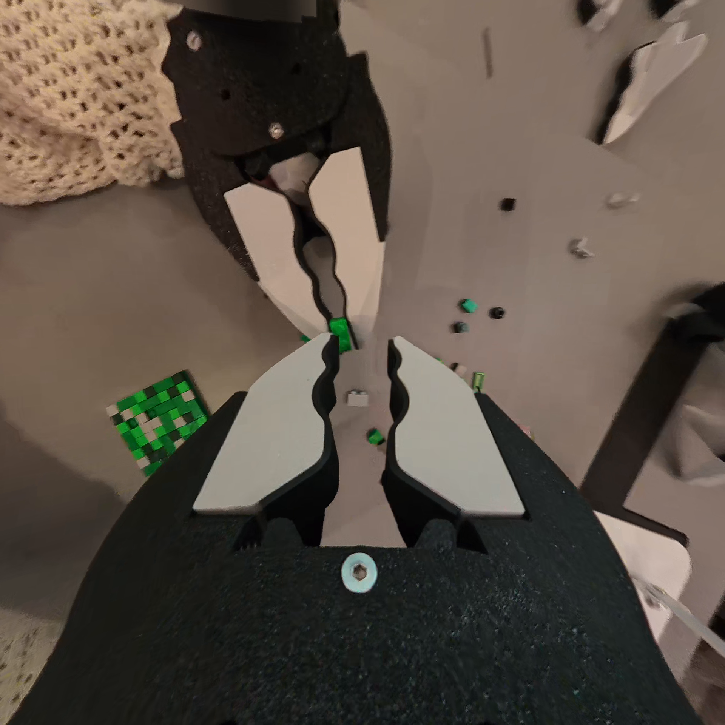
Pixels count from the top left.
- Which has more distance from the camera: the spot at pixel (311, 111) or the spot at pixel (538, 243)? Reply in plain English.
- Seen from the camera, of the spot at pixel (538, 243) and the spot at pixel (311, 111) the further one is the spot at pixel (538, 243).
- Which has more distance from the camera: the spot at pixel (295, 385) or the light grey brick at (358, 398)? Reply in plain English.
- Seen from the camera, of the light grey brick at (358, 398) and the spot at pixel (295, 385) the further one is the light grey brick at (358, 398).
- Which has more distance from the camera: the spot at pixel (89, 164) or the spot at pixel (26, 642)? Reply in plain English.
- Seen from the camera, of the spot at pixel (26, 642) and the spot at pixel (89, 164) the further one is the spot at pixel (26, 642).
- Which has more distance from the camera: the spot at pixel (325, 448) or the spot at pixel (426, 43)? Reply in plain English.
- Seen from the camera, of the spot at pixel (426, 43) and the spot at pixel (325, 448) the further one is the spot at pixel (426, 43).
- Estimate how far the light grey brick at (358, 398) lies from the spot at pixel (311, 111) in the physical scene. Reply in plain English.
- A straight line from the spot at pixel (311, 111) to the light grey brick at (358, 398) would be 18.4 cm long.
